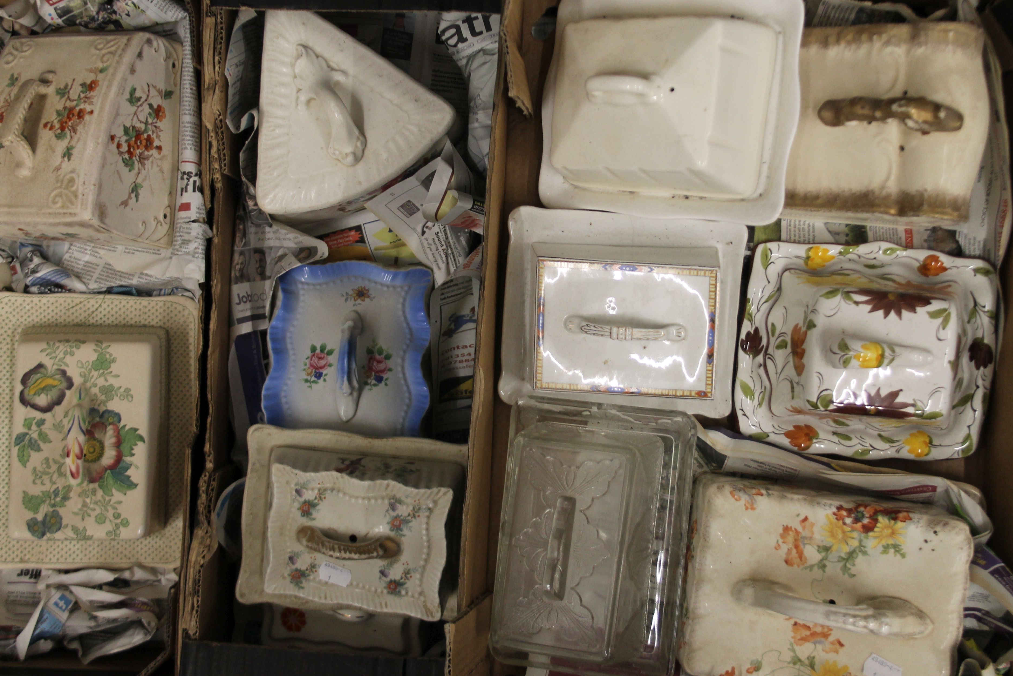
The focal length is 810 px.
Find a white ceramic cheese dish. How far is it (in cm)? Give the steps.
Position in the image: (671, 101)
Edges: (544, 141), (795, 64)
Span in pixels = sqrt((795 - 544)**2 + (141 - 64)**2) = 263 px
Physical span ~ 16.7 cm
Depth = focal length * physical span / span in pixels = 810 * 16.7 / 263 = 51.4 cm
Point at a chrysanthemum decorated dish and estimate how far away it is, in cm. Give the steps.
Position in the image: (84, 429)
Edges: (71, 565), (98, 295)
Span in pixels = sqrt((98 - 71)**2 + (565 - 295)**2) = 271 px
Physical span ~ 21.3 cm
Depth = focal length * physical span / span in pixels = 810 * 21.3 / 271 = 63.7 cm
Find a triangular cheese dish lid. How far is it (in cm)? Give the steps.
Position in the image: (334, 119)
Edges: (302, 13), (360, 209)
Span in pixels = sqrt((360 - 302)**2 + (209 - 13)**2) = 204 px
Physical span ~ 15.0 cm
Depth = focal length * physical span / span in pixels = 810 * 15.0 / 204 = 59.6 cm
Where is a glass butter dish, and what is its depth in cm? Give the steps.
Position in the image: (593, 538)
Edges: (583, 672), (602, 405)
Span in pixels = sqrt((602 - 583)**2 + (672 - 405)**2) = 268 px
Physical span ~ 18.5 cm
Depth = focal length * physical span / span in pixels = 810 * 18.5 / 268 = 55.9 cm
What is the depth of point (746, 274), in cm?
60.8
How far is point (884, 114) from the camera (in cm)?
50.8
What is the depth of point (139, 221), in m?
0.620
